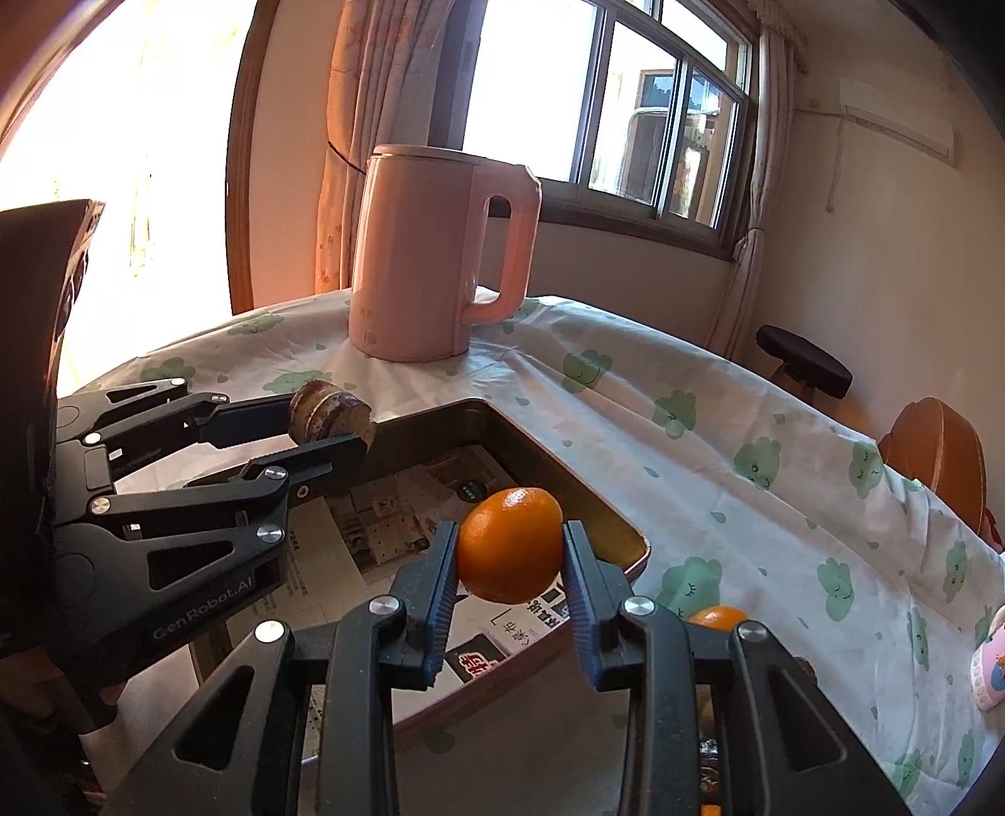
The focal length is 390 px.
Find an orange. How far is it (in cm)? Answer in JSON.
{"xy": [510, 545], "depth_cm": 10.3}
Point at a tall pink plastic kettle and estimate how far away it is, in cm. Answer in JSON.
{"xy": [424, 216], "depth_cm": 30.1}
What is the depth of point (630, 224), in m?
1.337
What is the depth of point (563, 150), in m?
1.113
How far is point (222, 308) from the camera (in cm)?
80.8
